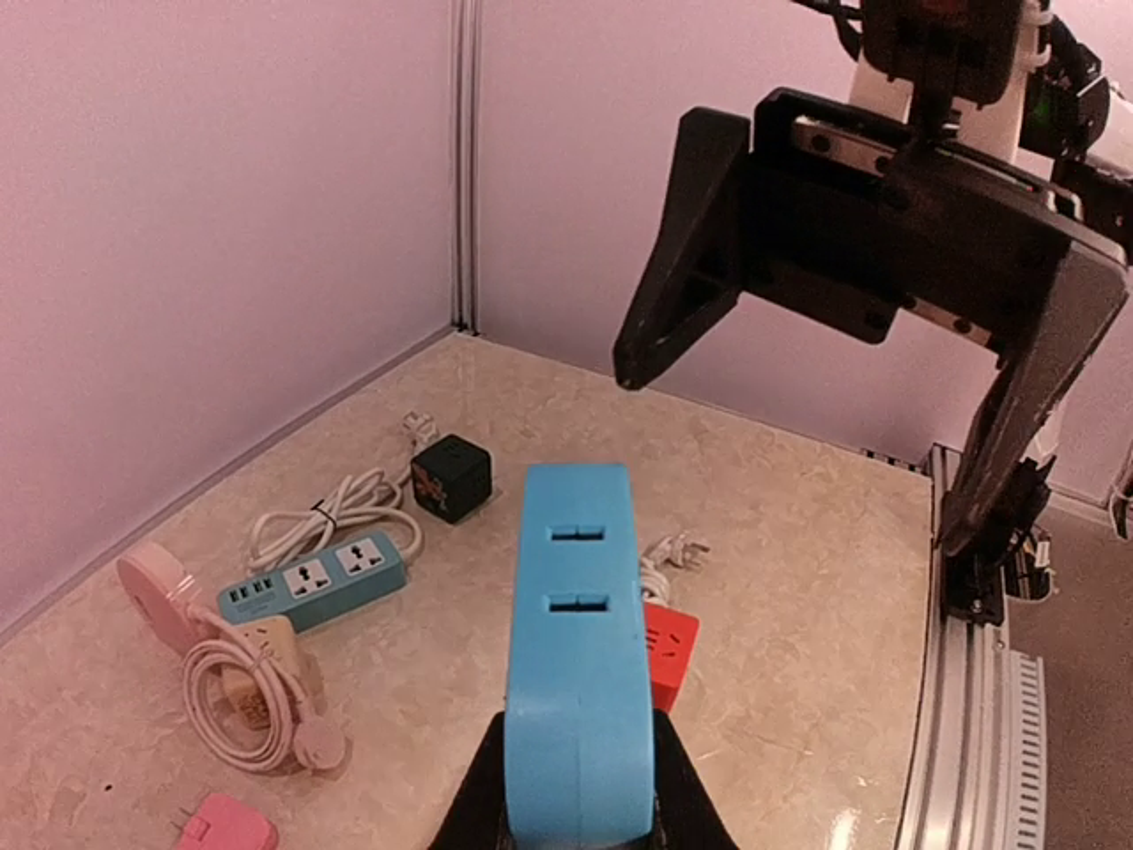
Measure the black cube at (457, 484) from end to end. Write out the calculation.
True size ≈ 7.1 cm
Edge pixels: (430, 447), (474, 506)
Size in the image = √((474 − 430)² + (506 − 447)²) = 74 px
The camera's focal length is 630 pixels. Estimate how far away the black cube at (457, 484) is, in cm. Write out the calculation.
Depth = focal length × true size / size in the image = 630 × 7.1 / 74 = 60.4 cm
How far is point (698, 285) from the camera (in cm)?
16.3
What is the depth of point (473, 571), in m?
0.536
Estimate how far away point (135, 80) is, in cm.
40.5
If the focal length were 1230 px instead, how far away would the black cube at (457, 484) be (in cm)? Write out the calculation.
Depth = focal length × true size / size in the image = 1230 × 7.1 / 74 = 118.0 cm
